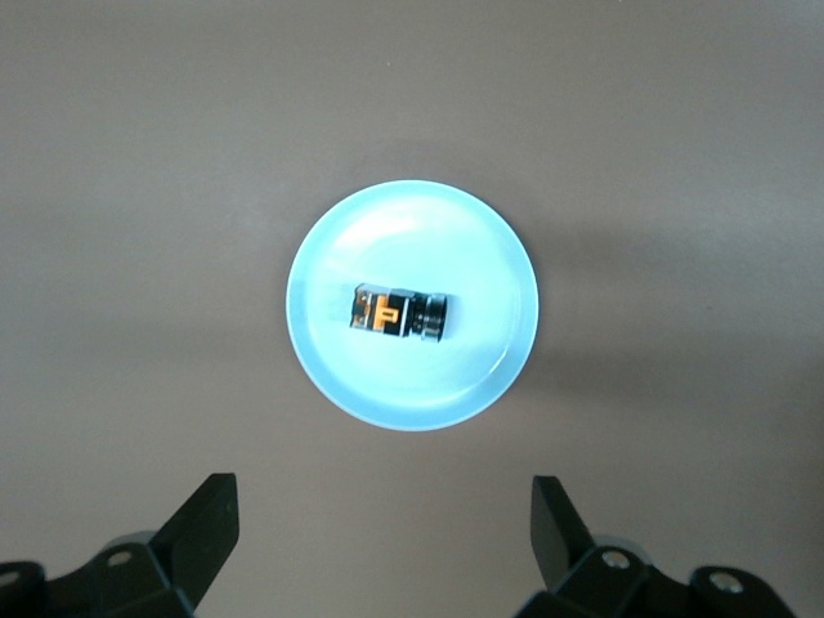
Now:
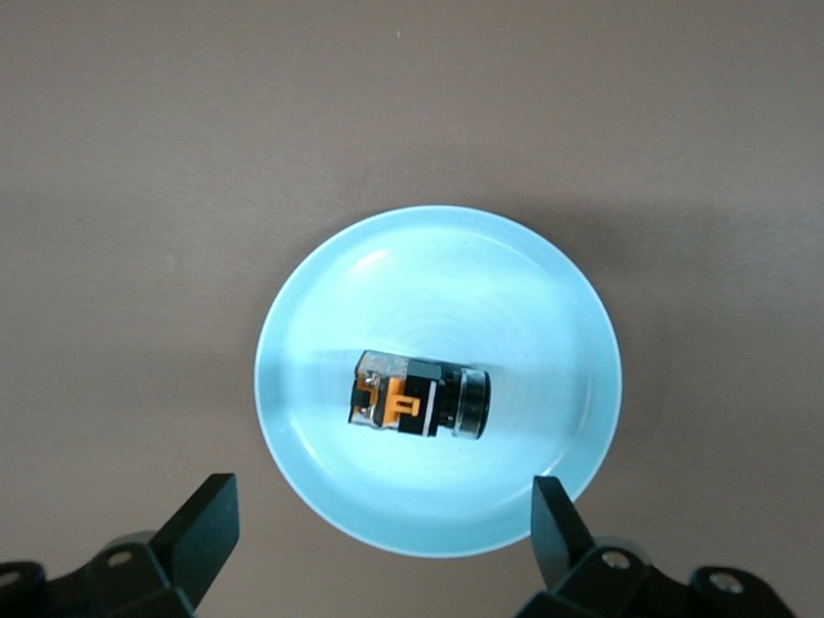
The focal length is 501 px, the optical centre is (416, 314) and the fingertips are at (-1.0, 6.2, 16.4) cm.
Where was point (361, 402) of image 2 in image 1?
[358, 312]
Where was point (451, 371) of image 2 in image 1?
[421, 295]
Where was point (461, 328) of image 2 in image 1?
[430, 268]
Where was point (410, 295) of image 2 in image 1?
[394, 243]
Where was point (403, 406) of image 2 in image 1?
[387, 315]
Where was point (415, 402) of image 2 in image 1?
[395, 313]
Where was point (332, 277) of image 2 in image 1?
[341, 230]
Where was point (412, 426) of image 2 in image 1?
[393, 329]
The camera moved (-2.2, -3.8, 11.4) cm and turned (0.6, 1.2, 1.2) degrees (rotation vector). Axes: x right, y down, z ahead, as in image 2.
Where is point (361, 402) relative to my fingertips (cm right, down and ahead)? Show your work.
Same point in image 1: (358, 312)
Lens distortion: small
Corrected for the turn = (358, 312) rotated by (-0.6, -1.2, -1.2) degrees = (347, 319)
Parallax in y = 319 − 402 = -83 px
Pixels from centre = 319 − 314 = 5 px
Depth = (focal length × move down − pixels from centre × move ahead) ÷ parallax = (501 × (-3.8) − 5 × 11.4) ÷ (-83) = (-1903.8 − 57) ÷ (-83) = -1960.8 ÷ (-83) = 23.6 cm
Right of the camera = (x − centre x) × depth ÷ focal length = (361 − 416) × 23.6 ÷ 501 = -2.6 cm
Down from the camera = (y − centre y) × depth ÷ focal length = (402 − 314) × 23.6 ÷ 501 = 4.1 cm
Offset = (right, down, depth) − fingertips = (-2.6, 4.1, 23.6) − (-1.0, 6.2, 16.4) = (-1.6, -2.1, 7.2) cm
Is that point where the fingertips would close? no
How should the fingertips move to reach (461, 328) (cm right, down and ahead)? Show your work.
Same point in image 1: (430, 268)
Lens distortion: small
Corrected for the turn = (430, 268) rotated by (-0.6, -1.2, -1.2) degrees = (419, 273)
Parallax in y = 273 − 328 = -55 px
Pixels from centre = 273 − 314 = -41 px
Depth = (focal length × move down − pixels from centre × move ahead) ÷ parallax = (501 × (-3.8) − (-41) × 11.4) ÷ (-55) = (-1903.8 − (-467.4)) ÷ (-55) = -1436.4 ÷ (-55) = 26.1 cm
Right of the camera = (x − centre x) × depth ÷ focal length = (461 − 416) × 26.1 ÷ 501 = 2.3 cm
Down from the camera = (y − centre y) × depth ÷ focal length = (328 − 314) × 26.1 ÷ 501 = 0.7 cm
Offset = (right, down, depth) − fingertips = (2.3, 0.7, 26.1) − (-1.0, 6.2, 16.4) = (3.3, -5.5, 9.7) cm
Is that point where the fingertips would close? no
